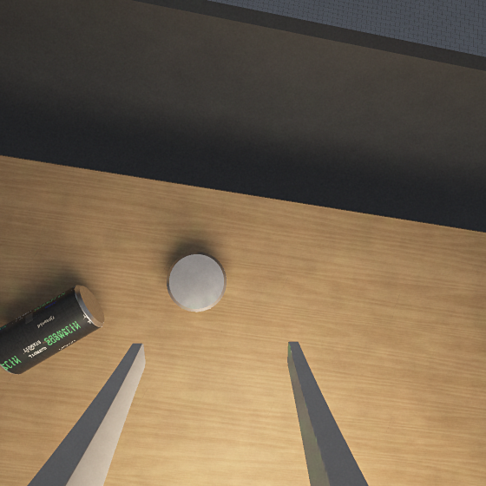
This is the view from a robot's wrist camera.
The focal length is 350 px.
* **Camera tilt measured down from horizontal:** 80 degrees
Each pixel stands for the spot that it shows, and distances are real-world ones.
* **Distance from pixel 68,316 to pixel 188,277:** 16 centimeters
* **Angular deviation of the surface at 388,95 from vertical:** 0 degrees
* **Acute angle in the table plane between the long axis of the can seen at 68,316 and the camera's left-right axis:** 31 degrees
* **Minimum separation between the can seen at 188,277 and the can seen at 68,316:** 9 centimeters
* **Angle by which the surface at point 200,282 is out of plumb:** 90 degrees
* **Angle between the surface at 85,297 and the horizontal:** 89 degrees
